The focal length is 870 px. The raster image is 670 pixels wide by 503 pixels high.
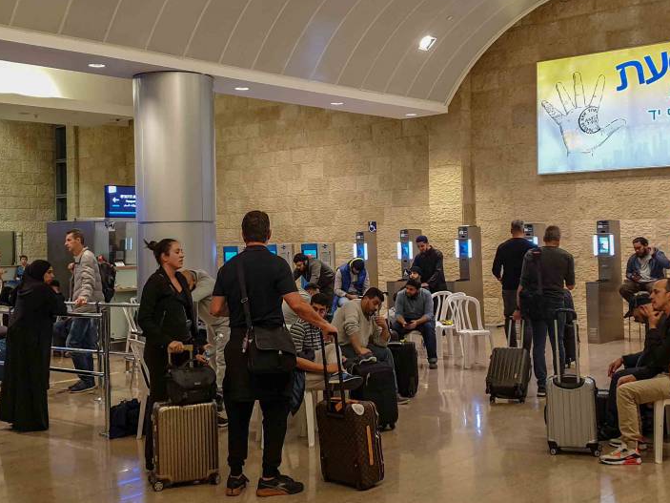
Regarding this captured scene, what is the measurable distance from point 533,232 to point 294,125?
565 centimetres

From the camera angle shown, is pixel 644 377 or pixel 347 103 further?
pixel 347 103

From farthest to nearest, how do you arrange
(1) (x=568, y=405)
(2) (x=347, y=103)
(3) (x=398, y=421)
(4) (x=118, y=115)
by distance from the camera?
(4) (x=118, y=115)
(2) (x=347, y=103)
(3) (x=398, y=421)
(1) (x=568, y=405)

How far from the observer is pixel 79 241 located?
26.5 feet

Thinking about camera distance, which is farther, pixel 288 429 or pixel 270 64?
pixel 270 64

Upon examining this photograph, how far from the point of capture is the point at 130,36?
27.9 feet

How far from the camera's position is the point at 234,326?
4924 millimetres

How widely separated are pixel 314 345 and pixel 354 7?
554cm

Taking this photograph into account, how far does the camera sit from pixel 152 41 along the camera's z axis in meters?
8.71

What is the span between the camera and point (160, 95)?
9.11m

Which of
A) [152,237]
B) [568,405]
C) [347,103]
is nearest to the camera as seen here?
[568,405]

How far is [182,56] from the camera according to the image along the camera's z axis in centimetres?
908

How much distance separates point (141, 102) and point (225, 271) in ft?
15.8

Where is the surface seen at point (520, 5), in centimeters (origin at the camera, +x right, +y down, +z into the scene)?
(280, -371, 1306)

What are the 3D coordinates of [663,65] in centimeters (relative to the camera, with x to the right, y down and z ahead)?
(479, -271, 1269)

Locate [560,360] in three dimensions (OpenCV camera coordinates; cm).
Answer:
(172, 83, 672)

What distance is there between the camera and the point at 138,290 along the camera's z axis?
982 cm

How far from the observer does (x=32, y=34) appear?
25.5ft

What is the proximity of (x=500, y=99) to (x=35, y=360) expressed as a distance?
9594 millimetres

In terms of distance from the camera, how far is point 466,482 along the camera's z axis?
5180mm

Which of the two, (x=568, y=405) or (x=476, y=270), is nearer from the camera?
(x=568, y=405)

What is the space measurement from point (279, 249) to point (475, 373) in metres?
6.62

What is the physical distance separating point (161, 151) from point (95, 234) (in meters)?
4.31
